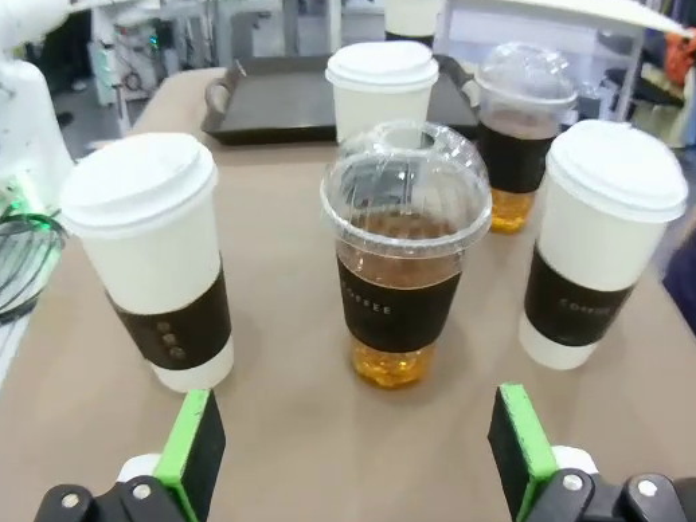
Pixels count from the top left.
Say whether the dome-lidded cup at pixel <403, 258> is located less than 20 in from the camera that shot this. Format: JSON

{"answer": true}

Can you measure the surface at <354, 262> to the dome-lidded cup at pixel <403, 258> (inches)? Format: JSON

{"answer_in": 1.2}

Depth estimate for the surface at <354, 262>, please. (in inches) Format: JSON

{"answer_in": 9.8}

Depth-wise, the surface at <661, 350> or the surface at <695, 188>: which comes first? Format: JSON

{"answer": "surface at <661, 350>"}

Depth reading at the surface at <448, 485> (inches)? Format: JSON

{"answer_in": 10.7}

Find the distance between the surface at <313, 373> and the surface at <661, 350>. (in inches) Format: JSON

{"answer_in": 11.3}

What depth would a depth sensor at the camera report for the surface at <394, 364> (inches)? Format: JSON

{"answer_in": 11.9}

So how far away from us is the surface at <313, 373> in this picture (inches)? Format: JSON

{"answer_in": 13.3}

